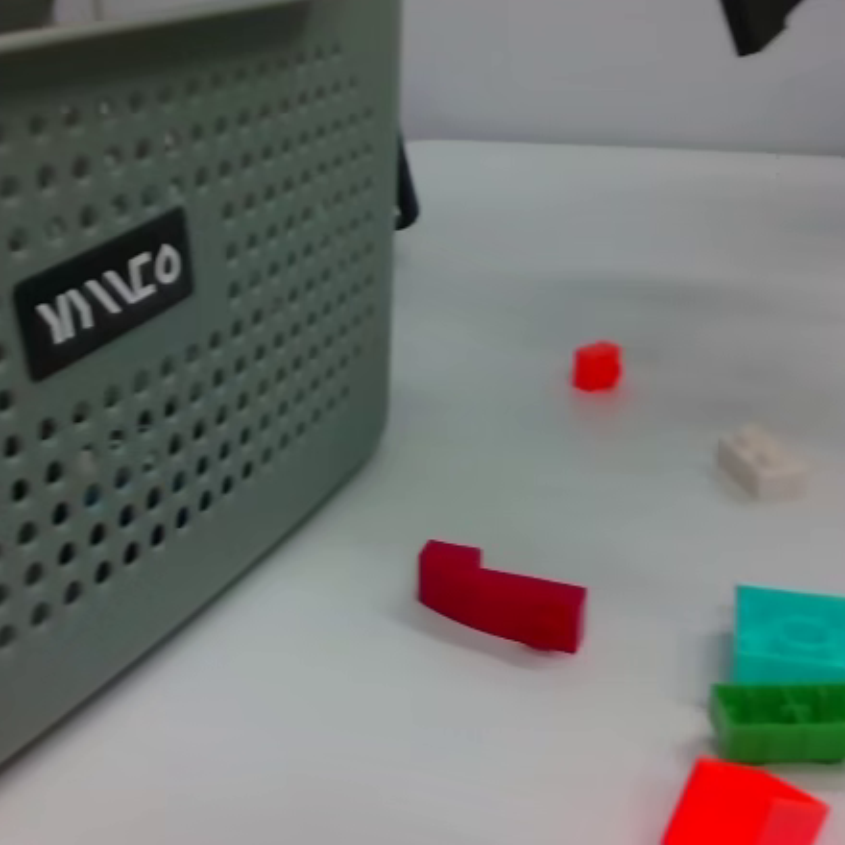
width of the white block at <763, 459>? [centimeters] 2.0 centimeters
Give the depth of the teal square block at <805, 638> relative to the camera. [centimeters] 28.7 centimeters
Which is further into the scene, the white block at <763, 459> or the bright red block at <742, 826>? The white block
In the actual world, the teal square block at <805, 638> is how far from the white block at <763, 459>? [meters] 0.104 meters
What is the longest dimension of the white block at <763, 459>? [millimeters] 33 millimeters
